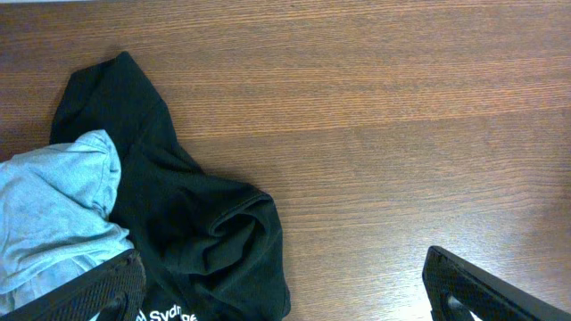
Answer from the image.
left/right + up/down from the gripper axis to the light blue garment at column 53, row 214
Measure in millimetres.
190mm to the left and 71mm down
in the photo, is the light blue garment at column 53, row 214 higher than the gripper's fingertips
yes
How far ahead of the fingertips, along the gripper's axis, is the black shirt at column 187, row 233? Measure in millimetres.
137mm
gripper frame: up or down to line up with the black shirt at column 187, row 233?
down
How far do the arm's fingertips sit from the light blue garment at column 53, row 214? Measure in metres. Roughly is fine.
0.24m
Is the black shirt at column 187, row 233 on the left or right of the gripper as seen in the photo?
left
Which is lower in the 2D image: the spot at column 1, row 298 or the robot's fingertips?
the spot at column 1, row 298
